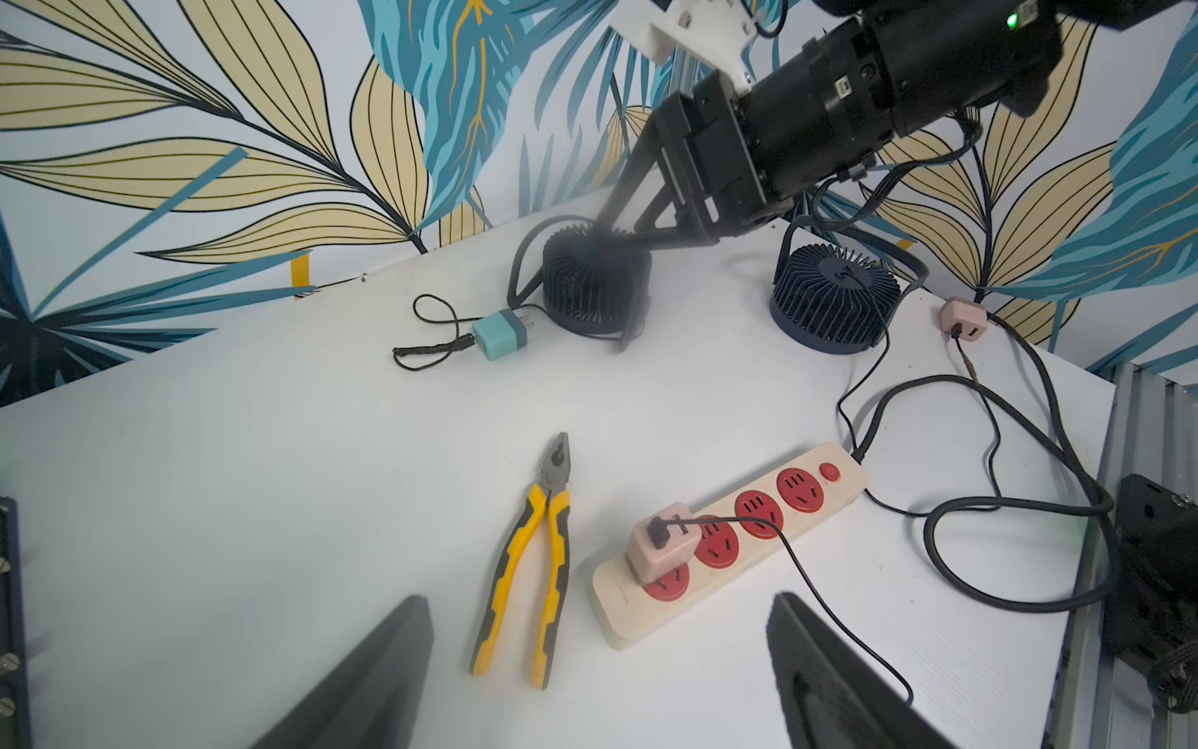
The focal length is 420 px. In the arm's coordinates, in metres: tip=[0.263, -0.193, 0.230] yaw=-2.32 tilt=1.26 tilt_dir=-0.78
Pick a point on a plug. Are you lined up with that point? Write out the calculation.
Plug: at (663, 544)
Going straight down, the gripper lands at: (564, 742)
Gap right in the picture ≈ 0.052 m
Gap up in the picture ≈ 0.077 m
Picture right, in the arm's axes = (cos(yaw), sin(yaw)) = (cos(-2.32), sin(-2.32)) = (-0.681, -0.732)
Picture up, in the arm's axes = (-sin(yaw), cos(yaw)) = (0.732, -0.681)
Move = gap right × picture right + gap up × picture up = 0.052 × (-0.681, -0.732) + 0.077 × (0.732, -0.681) = (0.021, -0.091) m
New position = tip + move = (0.263, -0.193) + (0.021, -0.091) = (0.284, -0.284) m
Distance to move = √(0.021² + (-0.091)²) = 0.093 m
Lined up (within 0.02 m)? 0.093 ≥ 0.02, so no
